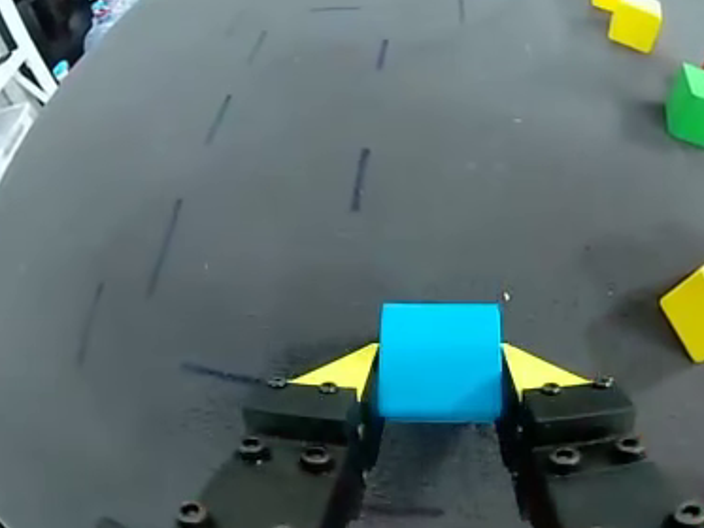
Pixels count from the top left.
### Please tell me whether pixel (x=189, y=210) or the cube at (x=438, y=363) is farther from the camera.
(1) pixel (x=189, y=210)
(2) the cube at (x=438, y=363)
1

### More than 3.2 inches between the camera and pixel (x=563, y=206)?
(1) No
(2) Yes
2

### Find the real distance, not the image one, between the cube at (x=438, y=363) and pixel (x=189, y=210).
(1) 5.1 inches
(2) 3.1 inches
1

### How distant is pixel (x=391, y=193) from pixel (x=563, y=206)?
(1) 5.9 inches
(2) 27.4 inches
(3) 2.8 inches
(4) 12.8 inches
3

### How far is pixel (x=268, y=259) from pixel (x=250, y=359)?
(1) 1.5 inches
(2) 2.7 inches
1

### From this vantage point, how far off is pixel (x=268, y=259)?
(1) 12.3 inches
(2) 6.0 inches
2

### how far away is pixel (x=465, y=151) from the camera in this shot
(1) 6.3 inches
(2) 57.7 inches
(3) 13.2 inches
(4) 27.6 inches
1

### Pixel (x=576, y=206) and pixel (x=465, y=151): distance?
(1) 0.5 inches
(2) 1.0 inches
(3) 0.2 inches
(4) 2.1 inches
4

